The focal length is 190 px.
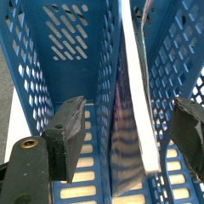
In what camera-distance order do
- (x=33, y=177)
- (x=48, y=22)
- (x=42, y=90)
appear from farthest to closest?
(x=42, y=90) > (x=48, y=22) > (x=33, y=177)

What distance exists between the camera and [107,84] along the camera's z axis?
21.1cm

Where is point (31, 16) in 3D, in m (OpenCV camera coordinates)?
(-0.078, -0.095, 0.209)

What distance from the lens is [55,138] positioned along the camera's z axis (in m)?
0.074

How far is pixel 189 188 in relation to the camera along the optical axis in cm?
32.2

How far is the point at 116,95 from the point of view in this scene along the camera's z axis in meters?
0.175

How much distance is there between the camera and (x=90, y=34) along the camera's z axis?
24.5 centimetres

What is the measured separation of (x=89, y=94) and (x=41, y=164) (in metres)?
0.311

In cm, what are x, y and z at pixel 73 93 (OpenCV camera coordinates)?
(-5.4, -1.7, 35.7)

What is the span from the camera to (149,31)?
0.247m

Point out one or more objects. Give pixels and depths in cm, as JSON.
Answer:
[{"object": "magazine", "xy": [138, 105], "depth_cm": 9.4}]

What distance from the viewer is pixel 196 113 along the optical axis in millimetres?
83

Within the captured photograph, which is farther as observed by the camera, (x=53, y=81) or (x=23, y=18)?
(x=53, y=81)

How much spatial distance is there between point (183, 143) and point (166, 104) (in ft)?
0.556

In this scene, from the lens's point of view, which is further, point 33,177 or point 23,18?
point 23,18

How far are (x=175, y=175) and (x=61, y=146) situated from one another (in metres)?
0.327

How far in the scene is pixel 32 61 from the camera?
215mm

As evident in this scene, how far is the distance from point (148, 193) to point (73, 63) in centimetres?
25.4
